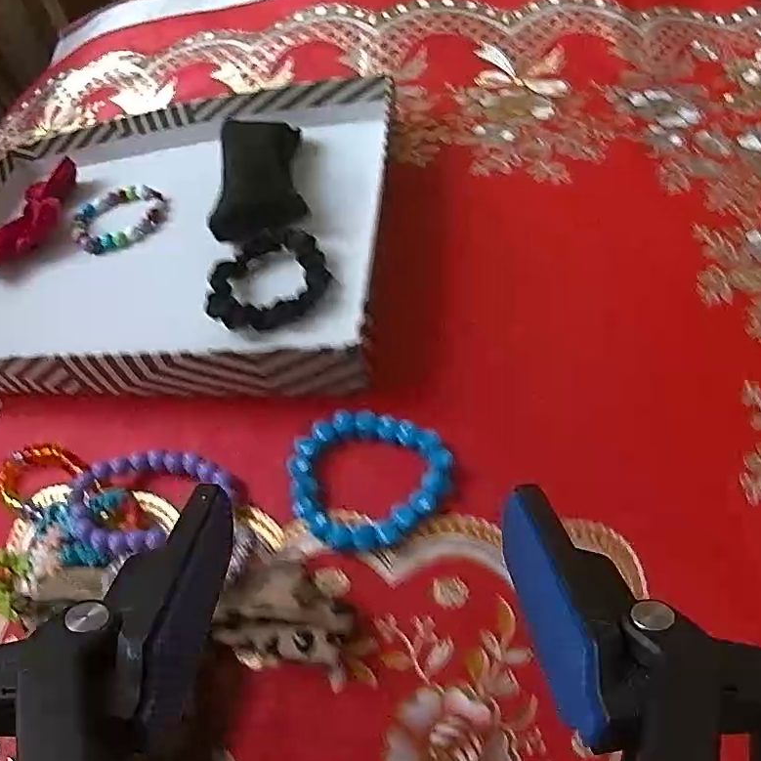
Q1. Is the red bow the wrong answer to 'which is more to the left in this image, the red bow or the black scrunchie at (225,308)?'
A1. No

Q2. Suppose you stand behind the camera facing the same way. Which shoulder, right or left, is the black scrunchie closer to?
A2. Left

